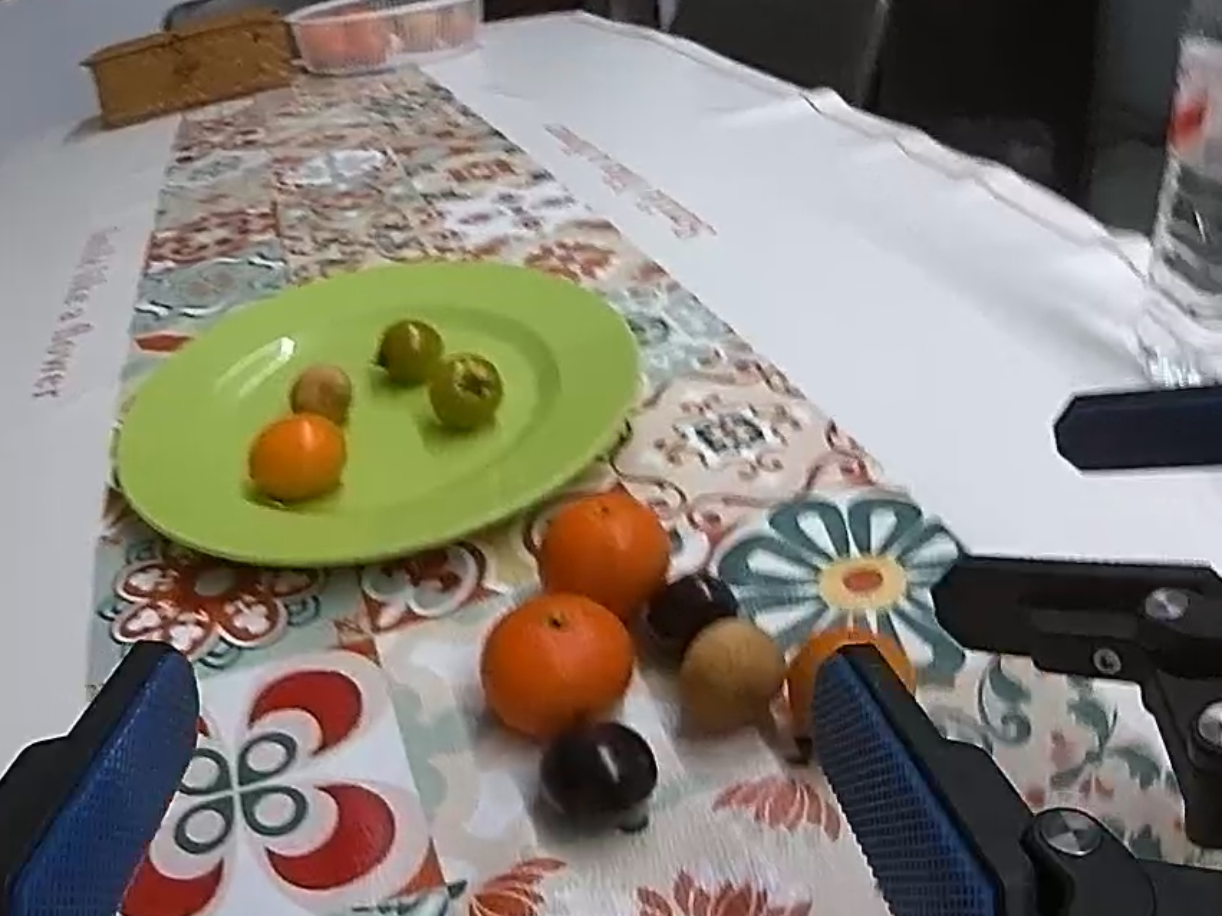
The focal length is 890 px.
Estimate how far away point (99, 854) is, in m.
0.079
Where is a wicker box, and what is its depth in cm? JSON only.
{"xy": [230, 58], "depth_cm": 98.9}
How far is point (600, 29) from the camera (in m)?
1.095
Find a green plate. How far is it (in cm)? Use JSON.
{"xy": [422, 484], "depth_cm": 32.2}
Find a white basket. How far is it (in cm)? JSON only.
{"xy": [398, 25], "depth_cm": 98.6}
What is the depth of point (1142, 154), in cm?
115.7
